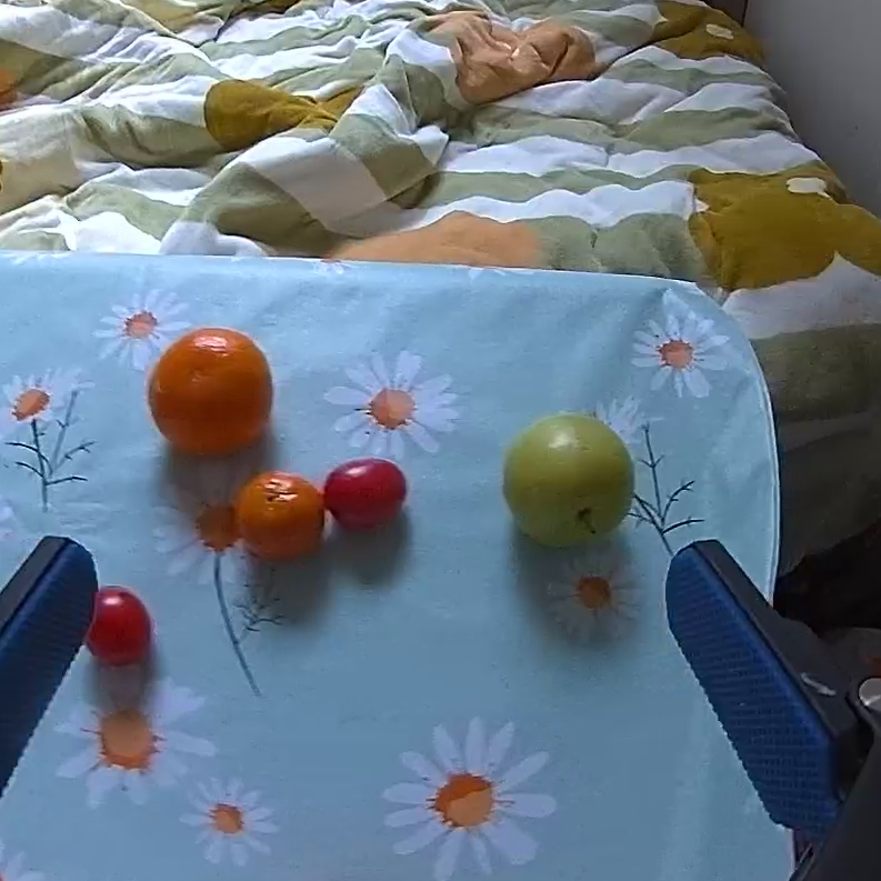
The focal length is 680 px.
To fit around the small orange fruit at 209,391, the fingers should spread 0.055 m.
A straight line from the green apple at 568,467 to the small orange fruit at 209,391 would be 0.150 m long.
